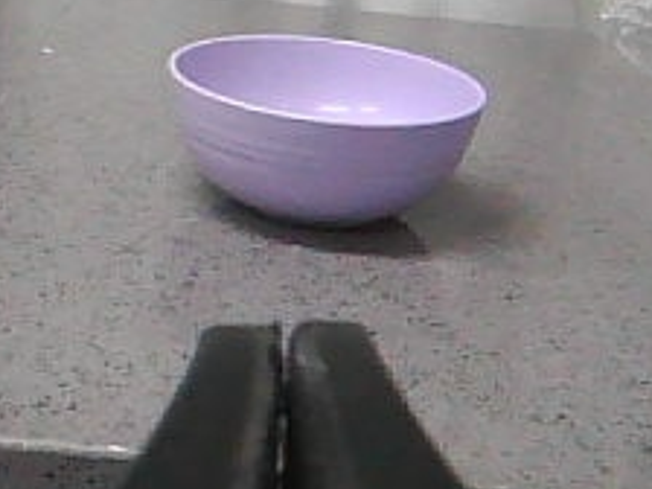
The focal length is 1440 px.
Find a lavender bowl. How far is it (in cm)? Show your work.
Location: (312, 129)
Endpoints: (184, 129), (472, 129)
Apparent size = 472 - 184 = 288 px
Actual size ≈ 11.5 cm
Depth = focal length * actual size / apparent size = 1440 * 11.5 / 288 = 57.5 cm
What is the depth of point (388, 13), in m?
1.04
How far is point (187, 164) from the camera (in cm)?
65.8
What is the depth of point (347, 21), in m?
0.99
